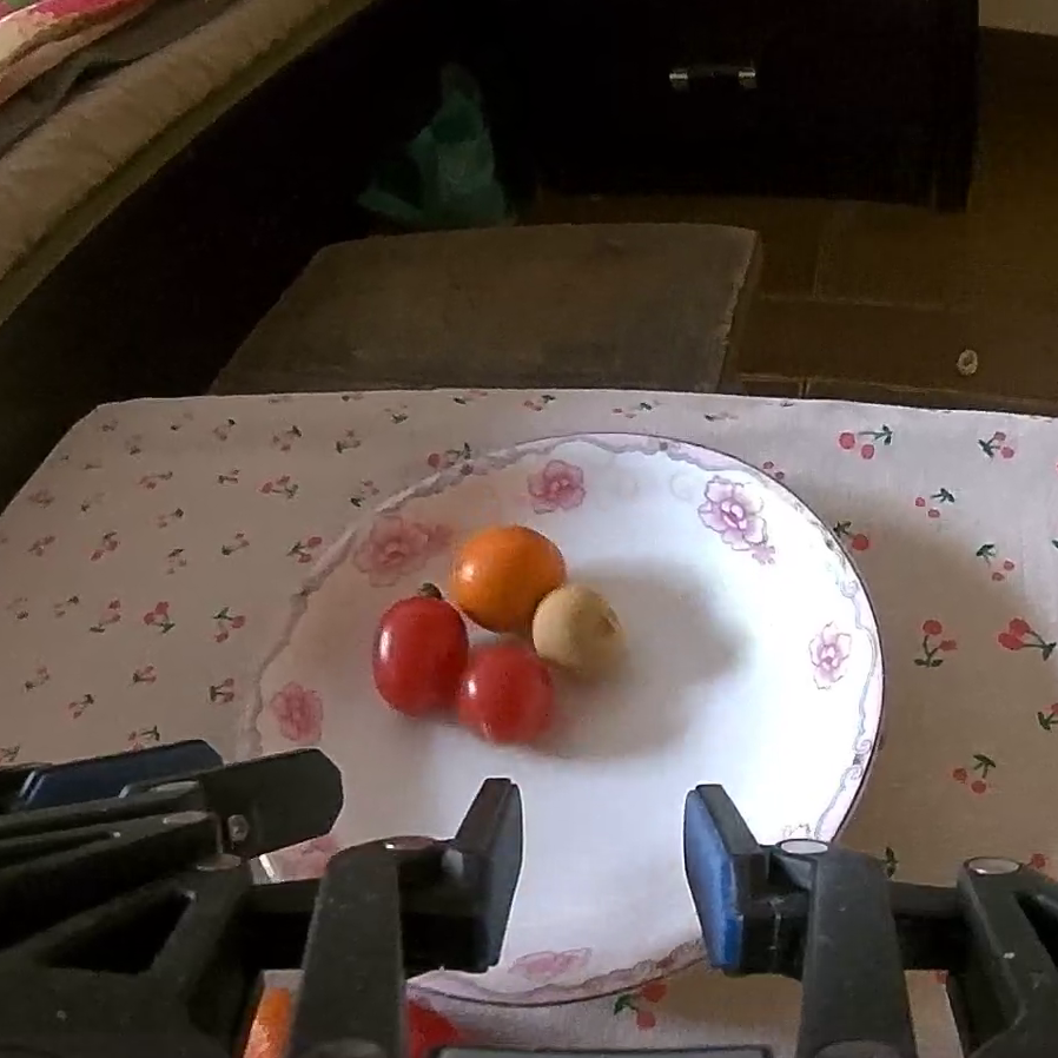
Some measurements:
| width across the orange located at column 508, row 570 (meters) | 0.031 |
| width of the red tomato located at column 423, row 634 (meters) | 0.029 |
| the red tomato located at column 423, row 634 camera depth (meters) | 0.261 |
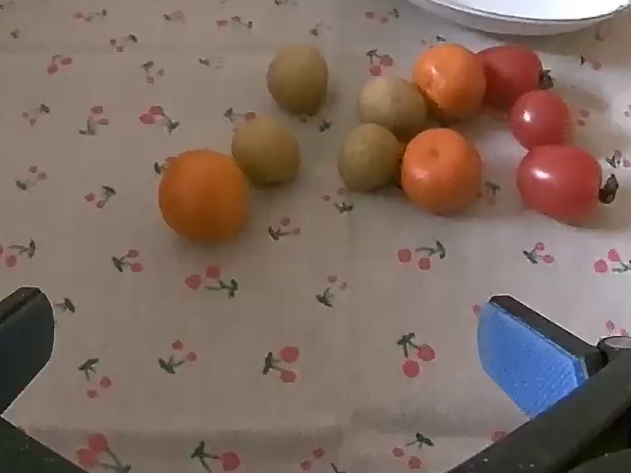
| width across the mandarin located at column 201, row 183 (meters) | 0.033 |
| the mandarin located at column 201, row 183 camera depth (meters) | 0.241 |
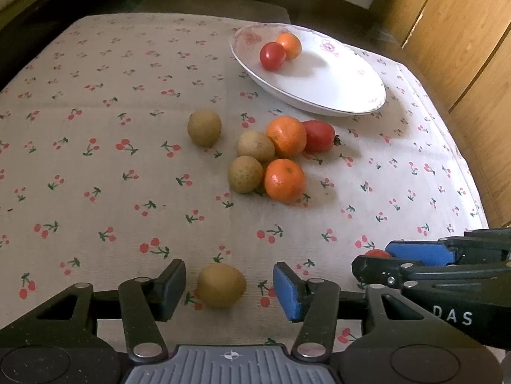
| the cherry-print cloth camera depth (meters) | 0.191 |
